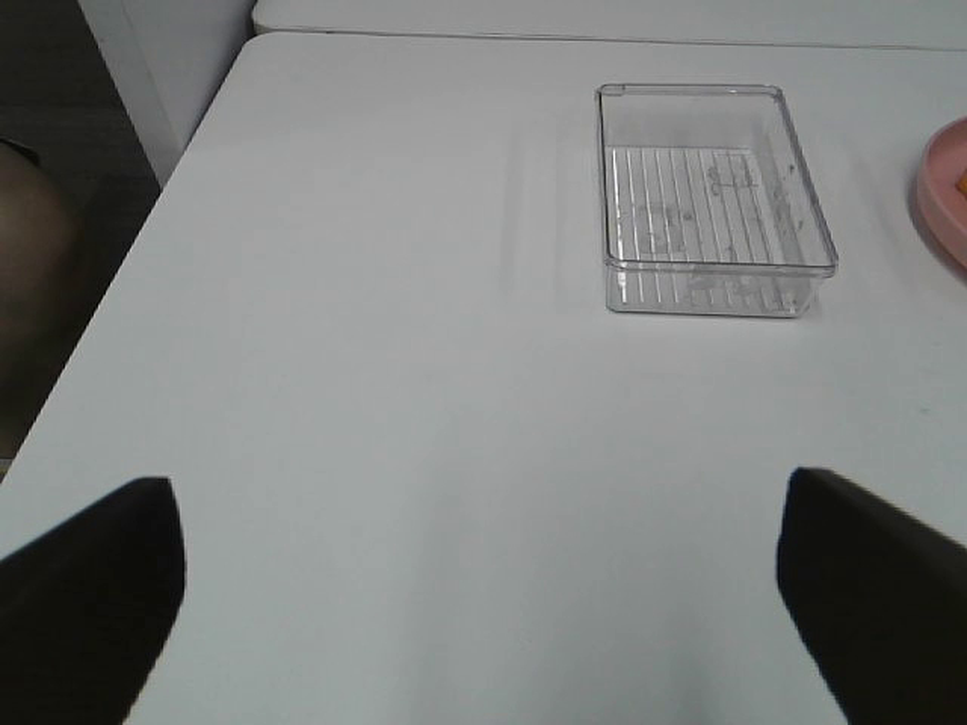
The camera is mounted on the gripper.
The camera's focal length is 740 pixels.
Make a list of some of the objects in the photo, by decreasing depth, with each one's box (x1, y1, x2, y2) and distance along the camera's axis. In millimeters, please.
- clear plastic basket: [597, 85, 837, 317], 542 mm
- pink bowl: [916, 118, 967, 267], 496 mm

